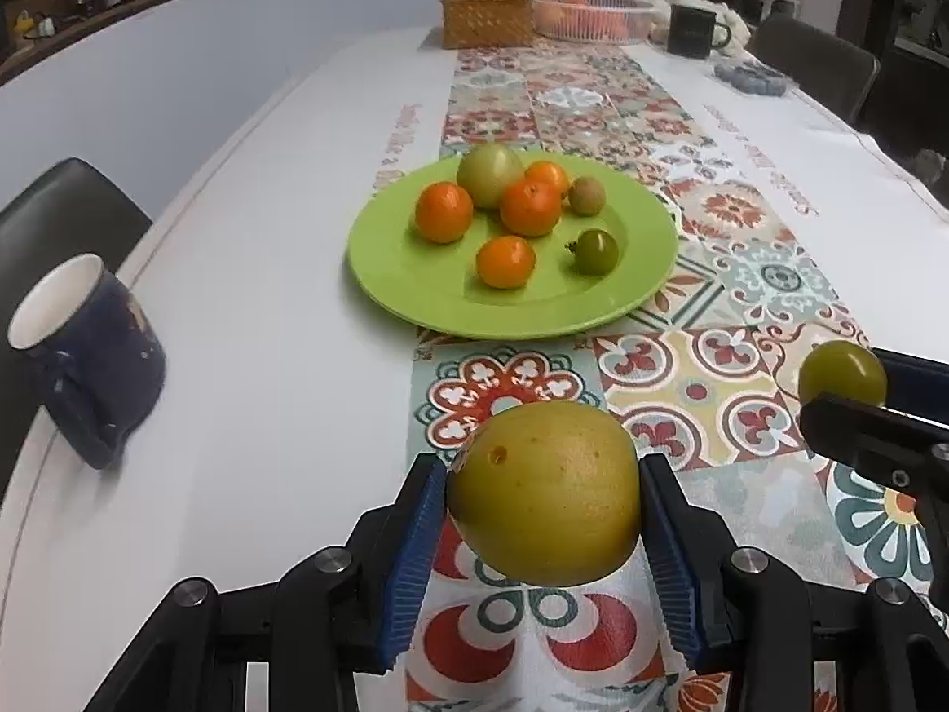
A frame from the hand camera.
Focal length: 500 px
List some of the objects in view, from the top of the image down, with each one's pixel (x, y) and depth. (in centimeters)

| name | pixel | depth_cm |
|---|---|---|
| black mug | [691, 29] | 75.8 |
| gray chair | [839, 74] | 66.1 |
| orange tangerine | [550, 172] | 35.9 |
| small brown fruit | [586, 196] | 35.1 |
| orange tangerine | [528, 208] | 32.4 |
| orange tangerine | [444, 210] | 31.6 |
| orange tangerine | [505, 262] | 29.0 |
| green plate | [420, 281] | 30.4 |

